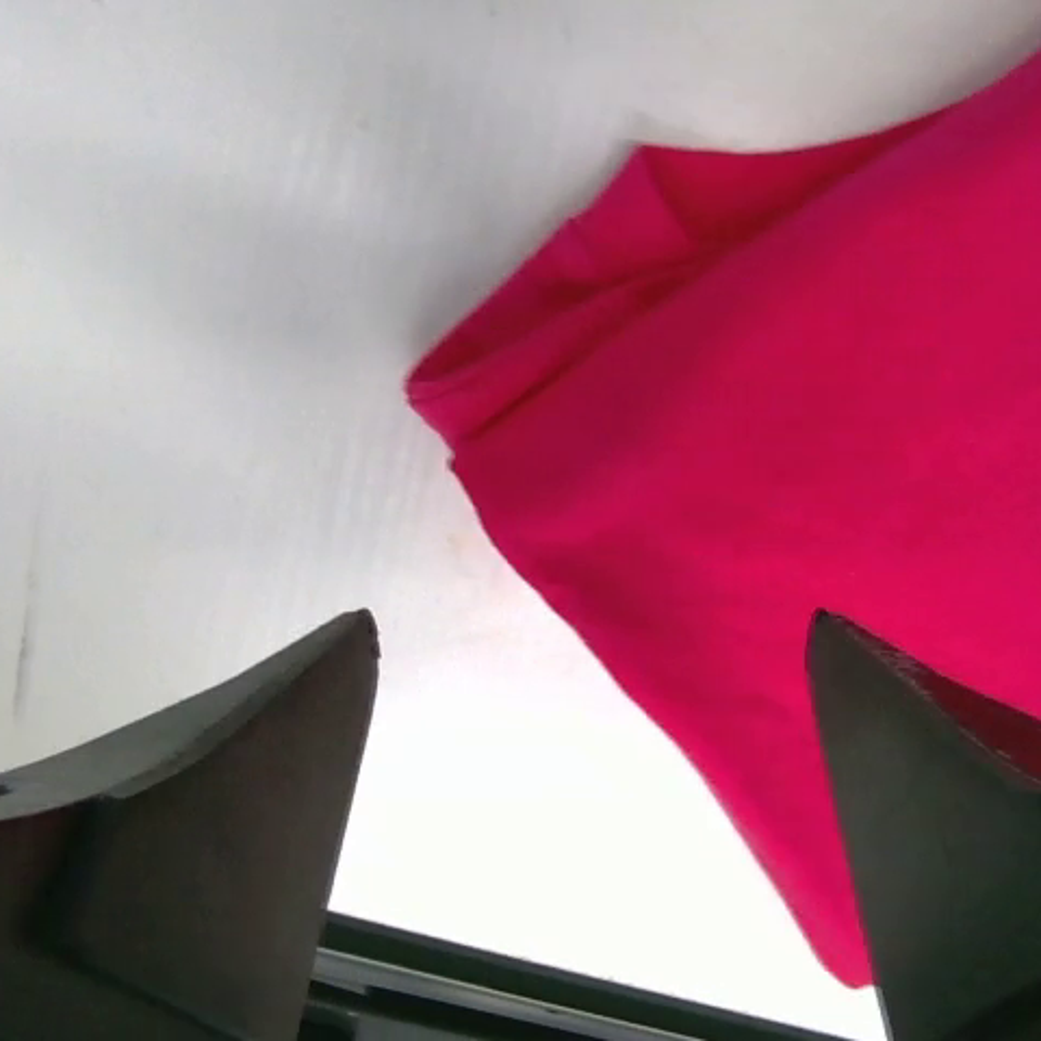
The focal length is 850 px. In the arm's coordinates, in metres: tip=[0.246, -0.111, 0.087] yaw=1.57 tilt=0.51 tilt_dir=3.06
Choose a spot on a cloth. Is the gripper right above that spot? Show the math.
Cloth: at (937, 380)
Spot straight below the gripper: (575, 511)
Gap right in the image ≈ 0.088 m
Gap up in the image ≈ 0.031 m
Image right, in the arm's axes = (cos(yaw), sin(yaw)) = (cos(1.57), sin(1.57)) = (0.001, 1.000)
Image up, in the arm's axes = (-sin(yaw), cos(yaw)) = (-1.000, 0.001)
Move = gap right * image right + gap up * image up = 0.088 * (0.001, 1.000) + 0.031 * (-1.000, 0.001) = (-0.031, 0.088) m
New position = tip + move = (0.246, -0.111) + (-0.031, 0.088) = (0.215, -0.023) m
Distance to move = sqrt((-0.031)^2 + 0.088^2) = 0.093 m
Lined up (within 0.02 m)? 0.093 >= 0.02, so no
